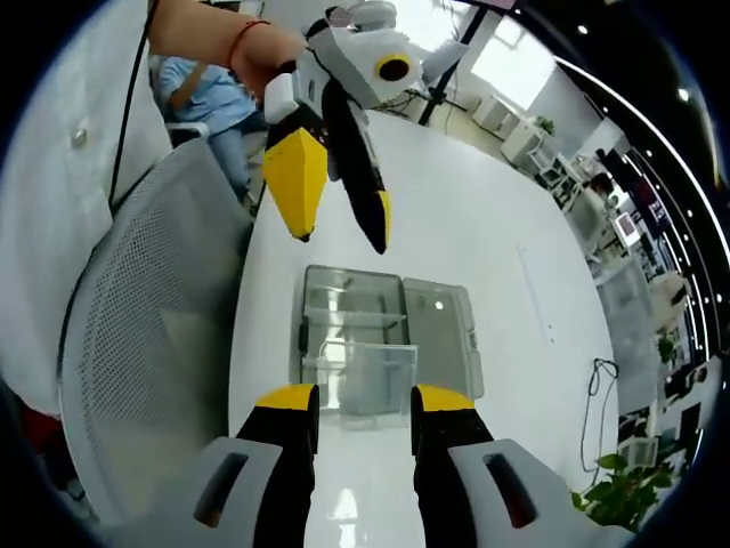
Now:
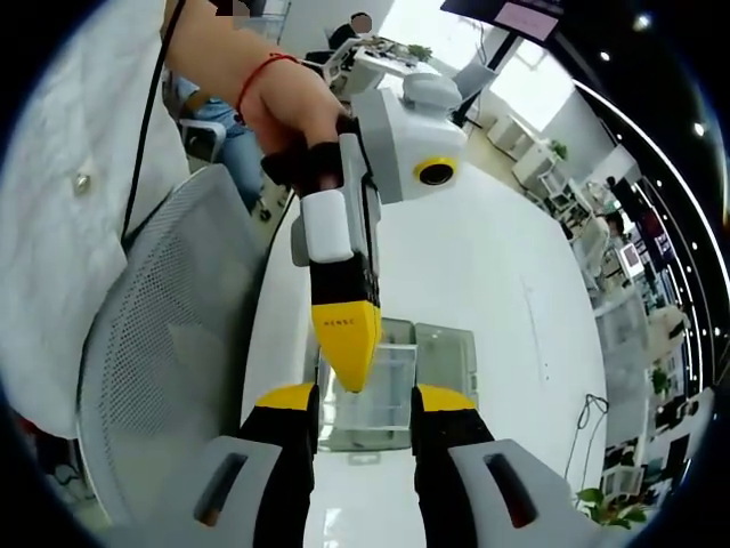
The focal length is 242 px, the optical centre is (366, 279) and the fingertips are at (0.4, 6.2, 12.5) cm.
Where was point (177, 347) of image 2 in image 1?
[163, 321]
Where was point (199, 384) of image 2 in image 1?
[184, 362]
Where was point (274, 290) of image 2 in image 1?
[258, 265]
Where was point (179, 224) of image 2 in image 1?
[164, 193]
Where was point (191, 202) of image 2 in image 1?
[175, 171]
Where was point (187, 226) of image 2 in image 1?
[172, 198]
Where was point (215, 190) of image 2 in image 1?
[198, 161]
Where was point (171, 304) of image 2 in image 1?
[157, 275]
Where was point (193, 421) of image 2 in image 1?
[179, 405]
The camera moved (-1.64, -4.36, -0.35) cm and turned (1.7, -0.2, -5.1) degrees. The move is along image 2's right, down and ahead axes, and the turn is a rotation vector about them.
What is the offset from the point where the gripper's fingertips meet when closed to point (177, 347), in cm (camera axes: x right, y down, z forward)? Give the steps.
Same point in image 1: (163, 321)
Lens distortion: too large to triangulate
Depth ~ 18.2 cm
Right of the camera ~ -19.1 cm
Down from the camera ~ 6.9 cm
Offset = (right, down, depth) - fingertips = (-19.1, 6.9, 18.2) - (0.4, 6.2, 12.5) = (-19.5, 0.7, 5.7) cm
Between the fingers? no
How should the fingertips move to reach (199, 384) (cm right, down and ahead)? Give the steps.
Same point in image 1: (184, 362)
Lens distortion: too large to triangulate
Depth ~ 19.6 cm
Right of the camera ~ -18.0 cm
Down from the camera ~ 11.3 cm
Offset = (right, down, depth) - fingertips = (-18.0, 11.3, 19.6) - (0.4, 6.2, 12.5) = (-18.4, 5.1, 7.1) cm
Between the fingers? no
